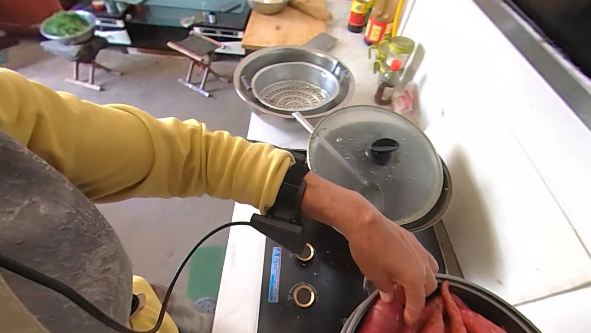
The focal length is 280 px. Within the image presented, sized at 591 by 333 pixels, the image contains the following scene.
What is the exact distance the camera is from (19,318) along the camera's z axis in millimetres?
149

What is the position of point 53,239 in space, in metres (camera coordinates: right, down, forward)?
(-0.172, 0.052, 0.197)

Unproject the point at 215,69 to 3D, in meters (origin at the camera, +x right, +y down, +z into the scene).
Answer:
(-0.631, -0.768, 2.188)

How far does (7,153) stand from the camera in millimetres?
174

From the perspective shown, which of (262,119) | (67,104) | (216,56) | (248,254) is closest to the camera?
(67,104)

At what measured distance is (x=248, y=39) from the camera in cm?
122.1

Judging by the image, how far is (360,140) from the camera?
0.630 meters

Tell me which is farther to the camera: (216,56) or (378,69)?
(216,56)

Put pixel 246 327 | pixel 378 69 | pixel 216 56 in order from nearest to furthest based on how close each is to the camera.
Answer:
pixel 246 327, pixel 378 69, pixel 216 56

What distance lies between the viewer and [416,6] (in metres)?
1.131

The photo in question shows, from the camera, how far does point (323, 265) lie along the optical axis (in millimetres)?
640

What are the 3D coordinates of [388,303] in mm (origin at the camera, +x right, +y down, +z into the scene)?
(113, 167, 336)

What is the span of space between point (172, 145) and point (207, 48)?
1918 millimetres

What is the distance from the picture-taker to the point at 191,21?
7.340ft

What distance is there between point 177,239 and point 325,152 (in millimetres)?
1333

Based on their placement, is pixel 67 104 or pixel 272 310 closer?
pixel 67 104

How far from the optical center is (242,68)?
89.6 cm

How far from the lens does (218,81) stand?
7.296 feet

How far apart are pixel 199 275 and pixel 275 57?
111.2 cm

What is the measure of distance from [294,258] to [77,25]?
7.495 ft

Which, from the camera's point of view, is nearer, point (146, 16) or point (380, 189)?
point (380, 189)

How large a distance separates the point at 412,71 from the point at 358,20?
1.575 feet

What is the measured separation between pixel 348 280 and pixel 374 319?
0.306 metres
